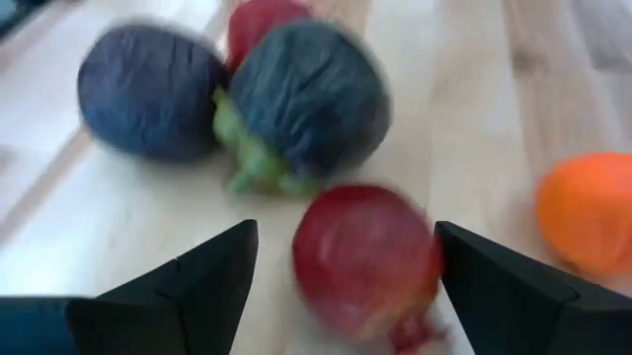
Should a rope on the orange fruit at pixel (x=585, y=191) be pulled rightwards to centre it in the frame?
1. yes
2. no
2
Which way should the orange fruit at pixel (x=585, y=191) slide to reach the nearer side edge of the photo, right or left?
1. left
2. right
2
